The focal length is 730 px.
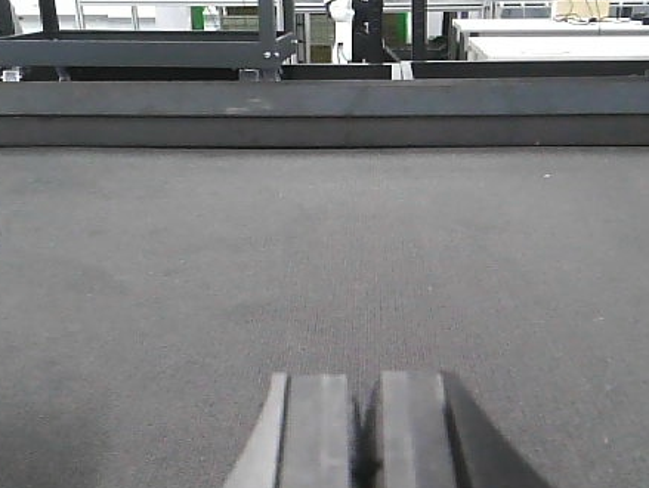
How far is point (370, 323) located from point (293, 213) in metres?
0.242

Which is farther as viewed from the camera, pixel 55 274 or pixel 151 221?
pixel 151 221

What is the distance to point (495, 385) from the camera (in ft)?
1.348

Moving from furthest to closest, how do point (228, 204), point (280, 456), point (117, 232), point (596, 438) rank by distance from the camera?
point (228, 204) > point (117, 232) > point (596, 438) > point (280, 456)

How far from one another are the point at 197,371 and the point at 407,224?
0.285m

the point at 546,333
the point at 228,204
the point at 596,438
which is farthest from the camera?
the point at 228,204

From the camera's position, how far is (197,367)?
442mm

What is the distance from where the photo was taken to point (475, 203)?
711 millimetres

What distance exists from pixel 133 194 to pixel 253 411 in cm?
45.5

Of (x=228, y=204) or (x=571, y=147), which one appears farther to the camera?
(x=571, y=147)

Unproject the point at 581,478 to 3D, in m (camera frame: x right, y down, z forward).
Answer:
(0.118, 0.107, 0.335)

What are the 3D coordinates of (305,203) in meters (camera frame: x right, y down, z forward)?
(-0.019, -0.041, 0.732)

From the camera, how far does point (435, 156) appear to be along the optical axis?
0.888 m

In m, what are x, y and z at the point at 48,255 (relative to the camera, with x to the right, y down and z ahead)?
(-0.234, 0.009, 0.637)

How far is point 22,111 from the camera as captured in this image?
0.983m

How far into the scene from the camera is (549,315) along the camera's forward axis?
48.7 centimetres

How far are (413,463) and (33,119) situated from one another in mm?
1001

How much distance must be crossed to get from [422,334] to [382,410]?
14.62 inches

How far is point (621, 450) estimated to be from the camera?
352 millimetres

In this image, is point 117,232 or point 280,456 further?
point 117,232

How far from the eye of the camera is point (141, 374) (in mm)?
440

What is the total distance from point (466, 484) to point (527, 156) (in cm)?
82.8

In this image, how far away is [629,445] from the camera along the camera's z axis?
0.356m
